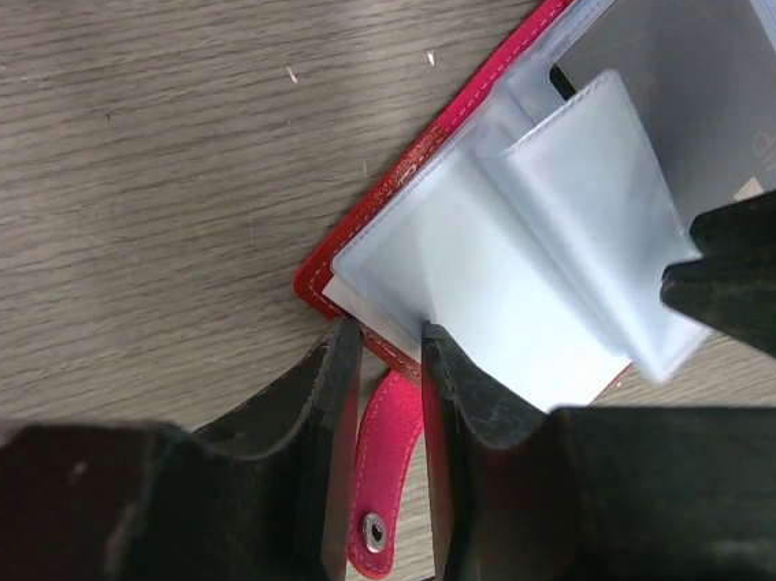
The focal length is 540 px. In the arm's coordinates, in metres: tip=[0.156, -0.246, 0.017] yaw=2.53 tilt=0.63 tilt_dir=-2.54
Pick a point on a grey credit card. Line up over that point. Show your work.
Grey credit card: at (683, 37)
Spot straight below the gripper: (389, 337)
Gap right in the image ≈ 0.078 m
Gap up in the image ≈ 0.079 m
Image right, in the arm's axes = (cos(yaw), sin(yaw)) = (cos(2.53), sin(2.53)) = (-0.819, 0.574)
Image up, in the arm's axes = (-sin(yaw), cos(yaw)) = (-0.574, -0.819)
Move = gap right × image right + gap up × image up = 0.078 × (-0.819, 0.574) + 0.079 × (-0.574, -0.819) = (-0.109, -0.020) m
Goal = tip + move = (0.156, -0.246) + (-0.109, -0.020) = (0.047, -0.266) m
Length of the move = √((-0.109)² + (-0.020)²) = 0.111 m
Lined up already (within 0.02 m)? 0.111 ≥ 0.02, so no
